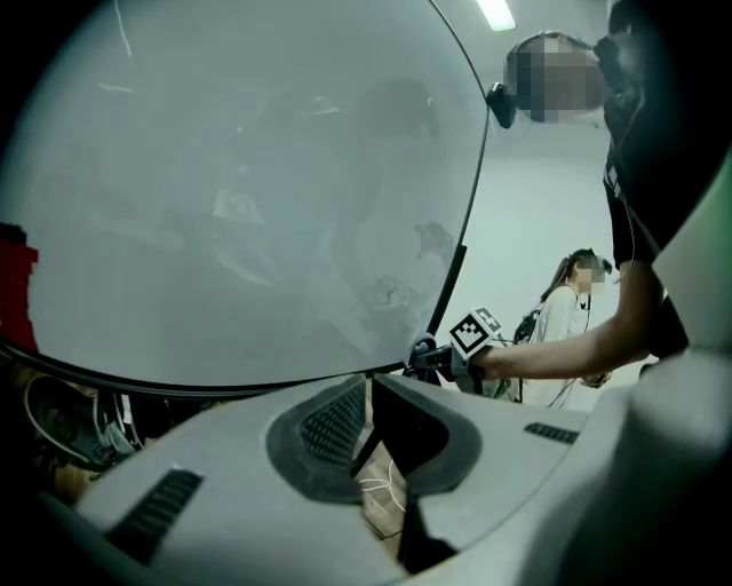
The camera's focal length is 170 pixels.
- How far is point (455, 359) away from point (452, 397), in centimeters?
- About 25.9 cm.
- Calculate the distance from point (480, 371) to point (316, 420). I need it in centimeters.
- About 32.2 cm.
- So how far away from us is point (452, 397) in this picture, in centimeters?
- 6.9 cm from the camera.
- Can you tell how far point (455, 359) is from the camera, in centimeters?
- Maybe 28.4 cm.
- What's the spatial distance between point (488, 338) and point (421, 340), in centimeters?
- Best guess: 16.4 cm.
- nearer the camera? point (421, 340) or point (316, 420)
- The nearer one is point (316, 420).
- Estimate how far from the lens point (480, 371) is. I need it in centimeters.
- Maybe 26.6 cm.
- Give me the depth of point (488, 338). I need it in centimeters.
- Somewhere near 24.3 cm.
